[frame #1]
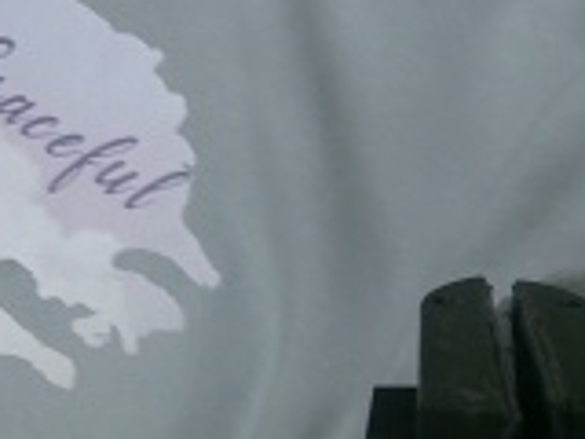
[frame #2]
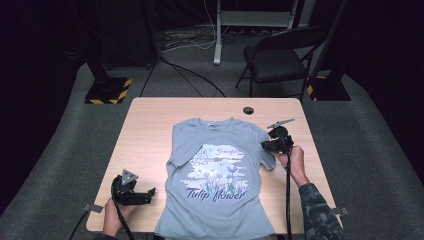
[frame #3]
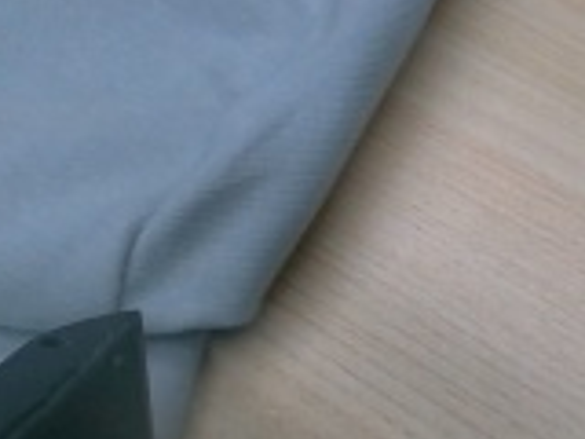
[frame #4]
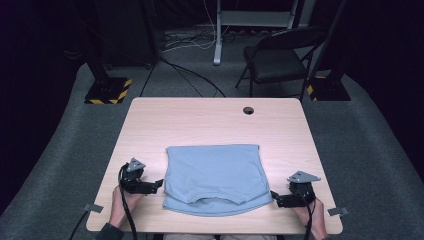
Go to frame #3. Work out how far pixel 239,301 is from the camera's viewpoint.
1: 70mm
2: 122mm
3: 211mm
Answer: 2: 122mm
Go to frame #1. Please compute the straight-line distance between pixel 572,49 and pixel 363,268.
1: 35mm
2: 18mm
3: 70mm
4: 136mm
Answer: 3: 70mm
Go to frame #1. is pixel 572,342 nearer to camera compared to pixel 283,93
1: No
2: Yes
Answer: 2: Yes
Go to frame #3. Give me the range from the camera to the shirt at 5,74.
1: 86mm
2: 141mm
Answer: 2: 141mm
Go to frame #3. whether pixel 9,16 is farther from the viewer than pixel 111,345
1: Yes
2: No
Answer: 1: Yes
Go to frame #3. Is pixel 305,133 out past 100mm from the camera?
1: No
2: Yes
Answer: 2: Yes
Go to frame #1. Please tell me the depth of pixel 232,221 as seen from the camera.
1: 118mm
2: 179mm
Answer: 2: 179mm
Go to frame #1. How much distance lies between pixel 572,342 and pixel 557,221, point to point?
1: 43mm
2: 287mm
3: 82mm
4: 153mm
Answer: 3: 82mm
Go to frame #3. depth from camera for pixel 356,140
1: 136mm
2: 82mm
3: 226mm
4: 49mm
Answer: 1: 136mm
